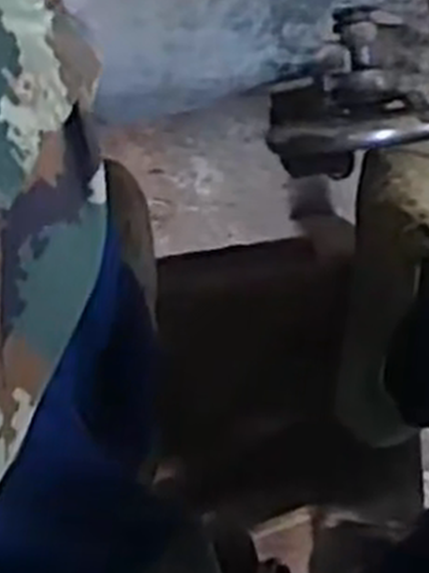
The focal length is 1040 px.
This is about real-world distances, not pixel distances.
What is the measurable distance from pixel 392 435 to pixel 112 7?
0.395m

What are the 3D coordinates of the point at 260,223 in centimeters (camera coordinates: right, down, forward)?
(5.6, -7.7, 126.2)

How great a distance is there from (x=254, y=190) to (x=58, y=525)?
36.29 inches

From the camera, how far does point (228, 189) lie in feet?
4.134

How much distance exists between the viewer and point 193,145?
4.113ft

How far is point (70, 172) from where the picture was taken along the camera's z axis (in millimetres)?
318

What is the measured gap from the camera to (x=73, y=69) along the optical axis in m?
0.298

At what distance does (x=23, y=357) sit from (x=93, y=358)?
12.6 cm

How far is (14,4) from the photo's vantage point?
0.275 metres

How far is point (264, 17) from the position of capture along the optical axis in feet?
1.775

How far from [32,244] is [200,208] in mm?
962

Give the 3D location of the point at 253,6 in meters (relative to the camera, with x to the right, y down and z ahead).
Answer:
(0.020, -0.145, 0.534)

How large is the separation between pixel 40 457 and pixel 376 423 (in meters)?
0.442

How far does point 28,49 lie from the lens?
0.276 m

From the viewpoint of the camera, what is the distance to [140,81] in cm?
58.1

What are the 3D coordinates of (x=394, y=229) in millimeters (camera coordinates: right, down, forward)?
(129, -41, 743)

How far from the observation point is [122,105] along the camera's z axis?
63.1cm
